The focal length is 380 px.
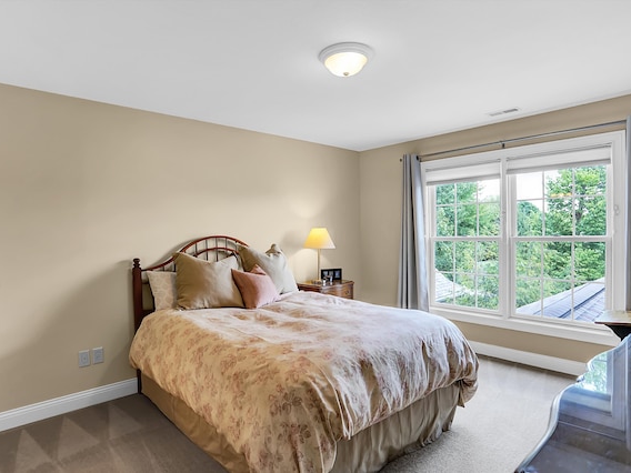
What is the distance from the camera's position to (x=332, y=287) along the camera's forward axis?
4.24 metres

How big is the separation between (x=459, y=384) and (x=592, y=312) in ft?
5.94

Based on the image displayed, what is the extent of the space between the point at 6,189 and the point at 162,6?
72.2 inches

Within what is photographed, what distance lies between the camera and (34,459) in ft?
7.36

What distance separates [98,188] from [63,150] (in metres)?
0.36

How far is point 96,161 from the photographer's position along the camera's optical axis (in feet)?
9.88

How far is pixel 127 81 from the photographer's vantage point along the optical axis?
2674 mm

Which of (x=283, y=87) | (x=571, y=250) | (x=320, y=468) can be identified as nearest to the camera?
(x=320, y=468)

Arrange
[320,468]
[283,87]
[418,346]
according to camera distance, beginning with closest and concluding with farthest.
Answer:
[320,468] < [418,346] < [283,87]

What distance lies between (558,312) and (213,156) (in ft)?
12.1

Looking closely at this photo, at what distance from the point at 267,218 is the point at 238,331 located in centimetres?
197

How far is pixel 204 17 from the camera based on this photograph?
1.90m

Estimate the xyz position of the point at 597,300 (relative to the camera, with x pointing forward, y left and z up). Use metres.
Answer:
(3.47, -2.55, -0.58)

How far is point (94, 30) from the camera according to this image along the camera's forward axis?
200 centimetres

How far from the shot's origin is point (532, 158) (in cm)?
373

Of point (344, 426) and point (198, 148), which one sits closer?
point (344, 426)

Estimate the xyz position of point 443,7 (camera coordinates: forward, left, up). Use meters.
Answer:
(1.86, -0.63, 1.12)

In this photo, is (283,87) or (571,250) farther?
(571,250)

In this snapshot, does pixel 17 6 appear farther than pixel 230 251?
No

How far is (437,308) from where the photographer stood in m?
4.49

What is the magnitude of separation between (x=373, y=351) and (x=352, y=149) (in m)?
3.57

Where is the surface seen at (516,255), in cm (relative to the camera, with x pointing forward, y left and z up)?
(394, -207, -20)

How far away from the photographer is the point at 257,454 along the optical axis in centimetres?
162
